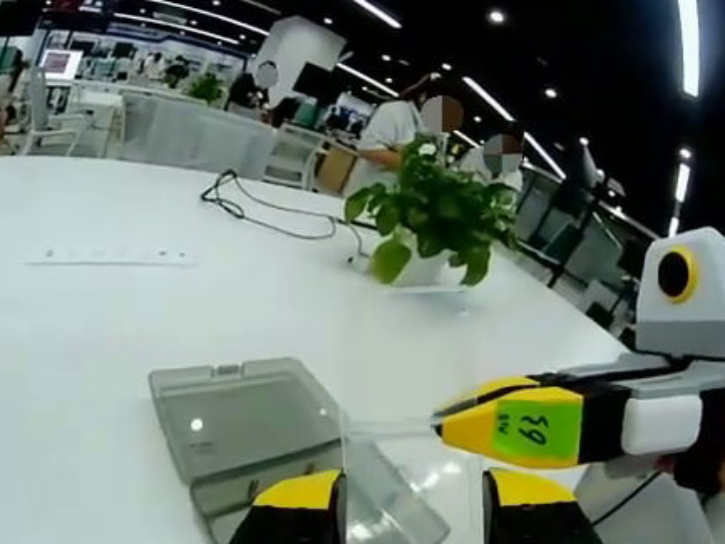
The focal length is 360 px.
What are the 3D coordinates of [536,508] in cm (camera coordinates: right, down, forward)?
(4.2, 5.8, 6.5)

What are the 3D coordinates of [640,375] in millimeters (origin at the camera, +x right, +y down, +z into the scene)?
(126, 44, 119)

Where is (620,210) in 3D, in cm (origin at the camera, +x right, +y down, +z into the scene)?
(371.3, -105.5, 413.6)

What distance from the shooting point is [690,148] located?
8.171 ft

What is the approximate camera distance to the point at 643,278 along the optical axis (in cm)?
15.0

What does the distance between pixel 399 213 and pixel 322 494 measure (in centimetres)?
61.5

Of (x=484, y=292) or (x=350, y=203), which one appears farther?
(x=484, y=292)

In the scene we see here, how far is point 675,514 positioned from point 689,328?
231 mm

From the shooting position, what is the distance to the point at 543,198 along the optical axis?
4466mm

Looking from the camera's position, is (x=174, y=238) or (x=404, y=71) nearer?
(x=174, y=238)

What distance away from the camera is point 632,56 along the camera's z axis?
2130 millimetres

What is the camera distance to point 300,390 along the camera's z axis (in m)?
0.330

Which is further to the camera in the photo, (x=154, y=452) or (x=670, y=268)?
(x=154, y=452)

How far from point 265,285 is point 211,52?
612.0cm

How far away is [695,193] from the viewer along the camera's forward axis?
294.8 centimetres

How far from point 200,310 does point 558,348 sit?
2.884ft

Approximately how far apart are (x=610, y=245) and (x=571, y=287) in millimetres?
925

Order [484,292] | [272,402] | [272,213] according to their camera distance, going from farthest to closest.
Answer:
[484,292] > [272,213] > [272,402]

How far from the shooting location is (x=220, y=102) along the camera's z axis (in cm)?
301.6

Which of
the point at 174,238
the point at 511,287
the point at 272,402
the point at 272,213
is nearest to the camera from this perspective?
the point at 272,402

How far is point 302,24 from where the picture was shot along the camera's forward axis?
4466mm

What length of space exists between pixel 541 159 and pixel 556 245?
11.509 feet

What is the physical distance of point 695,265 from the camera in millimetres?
108
